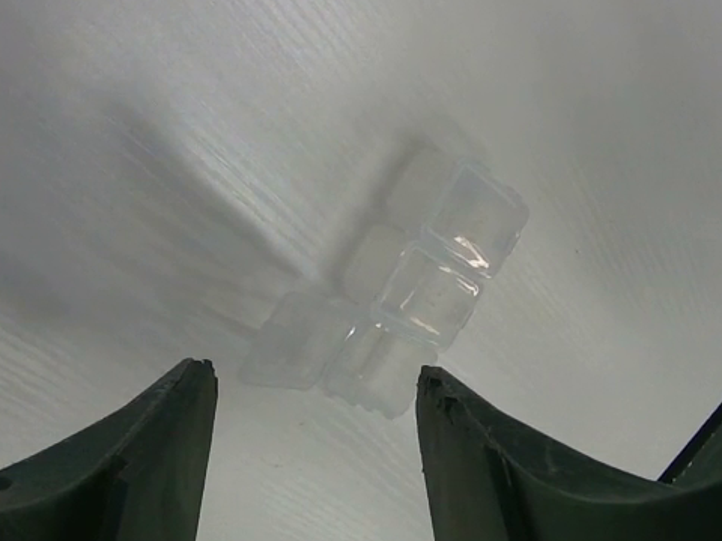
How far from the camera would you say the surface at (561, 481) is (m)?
0.075

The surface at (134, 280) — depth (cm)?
16.4

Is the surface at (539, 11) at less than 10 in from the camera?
yes

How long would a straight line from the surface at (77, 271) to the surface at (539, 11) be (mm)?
169

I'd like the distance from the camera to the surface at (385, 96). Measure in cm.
18.6

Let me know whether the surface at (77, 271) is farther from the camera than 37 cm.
no

